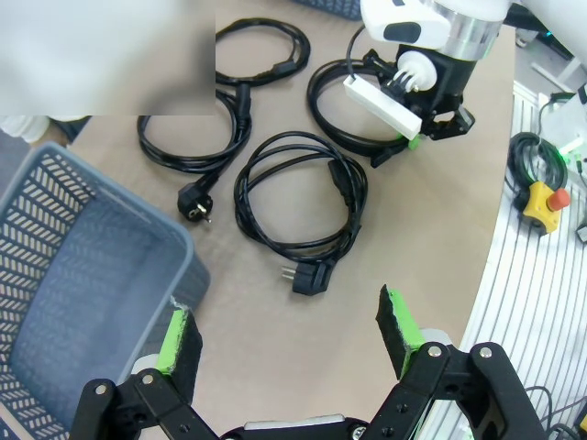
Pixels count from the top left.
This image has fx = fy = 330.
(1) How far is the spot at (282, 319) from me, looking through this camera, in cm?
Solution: 35.5 cm
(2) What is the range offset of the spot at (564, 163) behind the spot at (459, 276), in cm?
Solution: 19.3 cm
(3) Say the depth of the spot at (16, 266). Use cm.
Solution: 29.0 cm
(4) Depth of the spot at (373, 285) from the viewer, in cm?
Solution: 37.1 cm
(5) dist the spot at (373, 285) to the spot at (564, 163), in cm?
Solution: 59.7 cm
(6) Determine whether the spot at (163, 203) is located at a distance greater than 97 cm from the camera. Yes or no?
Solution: no
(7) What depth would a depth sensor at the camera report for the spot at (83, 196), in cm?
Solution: 36.4 cm
